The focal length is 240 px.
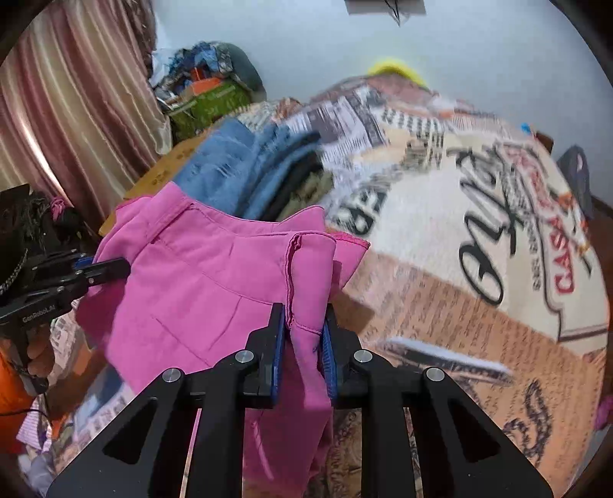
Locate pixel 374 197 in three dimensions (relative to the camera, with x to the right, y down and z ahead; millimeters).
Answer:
(73, -55, 220)

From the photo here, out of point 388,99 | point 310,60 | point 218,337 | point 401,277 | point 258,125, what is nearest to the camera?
point 218,337

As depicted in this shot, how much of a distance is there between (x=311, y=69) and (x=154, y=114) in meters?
1.126

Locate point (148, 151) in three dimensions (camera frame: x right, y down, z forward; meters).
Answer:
(-1.067, -0.722, 1.304)

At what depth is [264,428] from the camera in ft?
0.294

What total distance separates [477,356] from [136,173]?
1846mm

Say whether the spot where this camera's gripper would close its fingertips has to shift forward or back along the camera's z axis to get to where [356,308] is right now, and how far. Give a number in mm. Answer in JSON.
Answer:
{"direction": "forward", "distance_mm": 53}

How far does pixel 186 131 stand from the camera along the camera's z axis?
137.1 cm

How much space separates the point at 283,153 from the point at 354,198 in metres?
0.157

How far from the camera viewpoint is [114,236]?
160 millimetres

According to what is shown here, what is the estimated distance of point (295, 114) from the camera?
0.525 metres

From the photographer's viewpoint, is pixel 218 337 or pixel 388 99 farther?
pixel 388 99

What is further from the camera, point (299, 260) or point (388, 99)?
point (388, 99)

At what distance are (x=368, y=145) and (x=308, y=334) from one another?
38.2 cm

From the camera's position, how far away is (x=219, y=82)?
118.5 cm

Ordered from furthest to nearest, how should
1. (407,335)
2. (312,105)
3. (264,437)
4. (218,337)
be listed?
(312,105), (407,335), (218,337), (264,437)

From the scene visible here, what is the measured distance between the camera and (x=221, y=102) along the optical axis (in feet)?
4.070

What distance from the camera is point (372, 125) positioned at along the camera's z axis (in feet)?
1.279

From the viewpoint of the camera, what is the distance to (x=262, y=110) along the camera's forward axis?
844mm

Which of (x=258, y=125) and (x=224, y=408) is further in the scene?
(x=258, y=125)

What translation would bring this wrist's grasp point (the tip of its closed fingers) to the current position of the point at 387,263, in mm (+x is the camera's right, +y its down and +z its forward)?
(74, -29, 63)

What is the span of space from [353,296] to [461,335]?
0.099 m

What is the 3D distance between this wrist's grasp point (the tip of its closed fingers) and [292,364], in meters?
0.032

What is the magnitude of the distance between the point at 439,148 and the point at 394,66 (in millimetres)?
1037

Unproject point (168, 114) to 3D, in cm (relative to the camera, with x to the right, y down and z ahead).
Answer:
(-94.6, -100.3, 128.9)

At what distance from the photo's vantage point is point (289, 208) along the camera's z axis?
30.9cm

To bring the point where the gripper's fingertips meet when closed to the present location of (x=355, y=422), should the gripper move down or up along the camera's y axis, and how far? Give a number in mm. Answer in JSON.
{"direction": "down", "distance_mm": 83}
